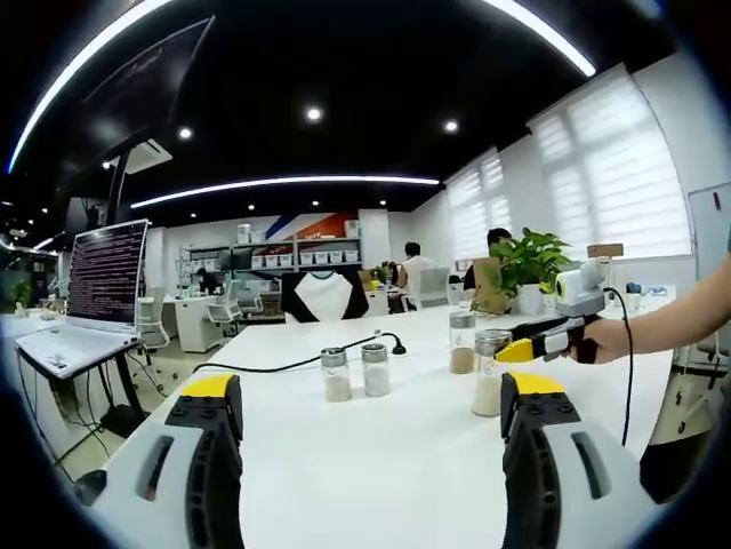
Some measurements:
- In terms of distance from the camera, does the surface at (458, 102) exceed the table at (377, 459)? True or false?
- True
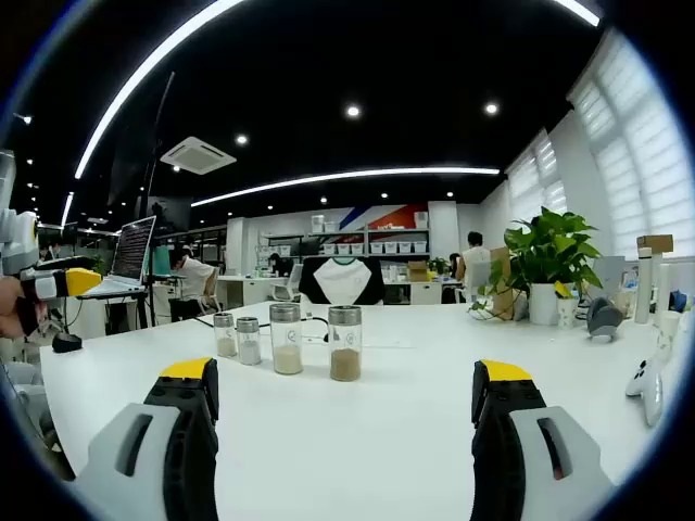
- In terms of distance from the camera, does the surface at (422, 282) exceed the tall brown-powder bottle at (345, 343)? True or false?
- True
